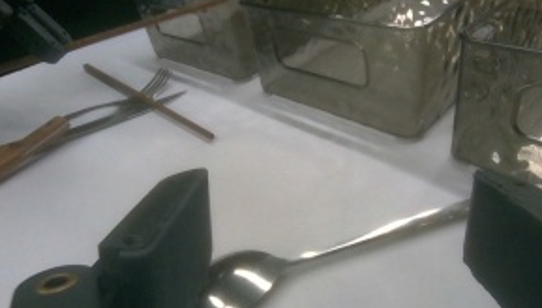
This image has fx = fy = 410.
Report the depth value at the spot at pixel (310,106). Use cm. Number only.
31.2
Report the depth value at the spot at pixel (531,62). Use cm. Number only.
17.4
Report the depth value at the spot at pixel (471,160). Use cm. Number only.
22.7
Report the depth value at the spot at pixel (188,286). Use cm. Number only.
8.3
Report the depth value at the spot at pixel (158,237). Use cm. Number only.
7.0
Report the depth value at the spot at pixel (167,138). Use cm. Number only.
32.3
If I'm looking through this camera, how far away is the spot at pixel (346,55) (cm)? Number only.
26.3
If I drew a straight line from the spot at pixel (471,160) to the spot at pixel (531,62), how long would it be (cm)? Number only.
6.9
